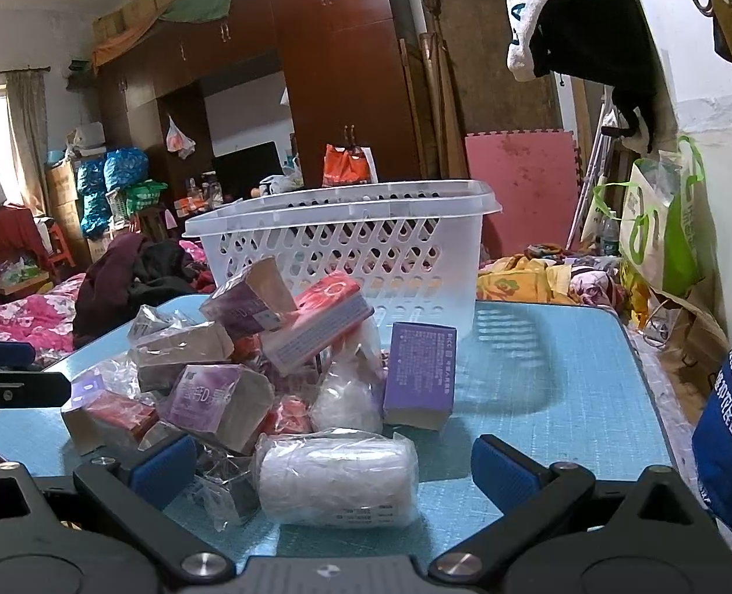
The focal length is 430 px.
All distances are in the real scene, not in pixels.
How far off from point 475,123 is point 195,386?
111.49 inches

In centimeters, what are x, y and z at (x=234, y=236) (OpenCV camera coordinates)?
(-11.3, -5.4, 36.3)

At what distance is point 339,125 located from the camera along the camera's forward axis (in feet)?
8.148

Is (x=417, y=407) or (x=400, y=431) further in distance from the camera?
(x=400, y=431)

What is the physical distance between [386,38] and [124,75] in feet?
7.416

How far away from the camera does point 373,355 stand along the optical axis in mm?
261

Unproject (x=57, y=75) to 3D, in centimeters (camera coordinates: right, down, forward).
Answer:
(-279.2, -216.7, 291.2)

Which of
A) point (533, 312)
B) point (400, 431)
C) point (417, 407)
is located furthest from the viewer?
point (533, 312)

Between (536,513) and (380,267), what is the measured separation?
0.939 feet

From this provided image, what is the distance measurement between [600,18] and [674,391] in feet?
3.415

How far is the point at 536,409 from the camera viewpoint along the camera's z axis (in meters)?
0.264

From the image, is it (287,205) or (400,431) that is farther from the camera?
(287,205)

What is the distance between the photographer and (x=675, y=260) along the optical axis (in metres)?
0.780

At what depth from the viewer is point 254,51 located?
2480mm

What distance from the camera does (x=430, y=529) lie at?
7.17 inches

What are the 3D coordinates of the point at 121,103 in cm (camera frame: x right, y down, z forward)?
(-201.5, -169.8, 300.0)

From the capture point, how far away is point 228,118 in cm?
324.2

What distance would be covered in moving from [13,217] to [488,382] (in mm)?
3425

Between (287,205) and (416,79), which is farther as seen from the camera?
(416,79)

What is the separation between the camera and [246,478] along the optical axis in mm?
192

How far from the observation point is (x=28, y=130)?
108.14 inches

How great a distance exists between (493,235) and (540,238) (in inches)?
12.17

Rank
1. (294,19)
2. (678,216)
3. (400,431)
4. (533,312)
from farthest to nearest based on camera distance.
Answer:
(294,19), (678,216), (533,312), (400,431)
